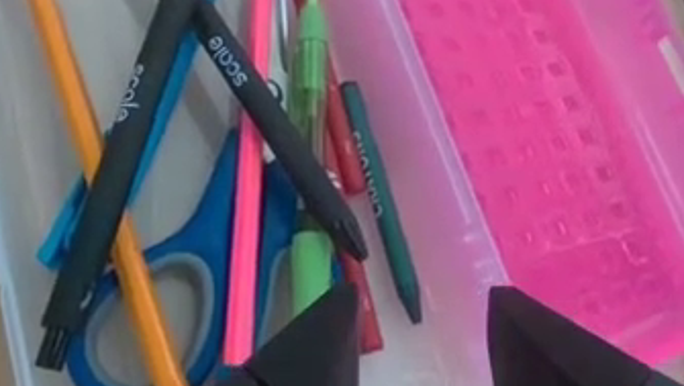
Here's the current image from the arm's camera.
depth reading for the supply box near <117, 131>: 17.9 centimetres
3D dist the supply box near <117, 131> to the spot at pixel <558, 113>: 18.4 centimetres
depth reading for the spot at pixel <633, 333>: 24.7 centimetres
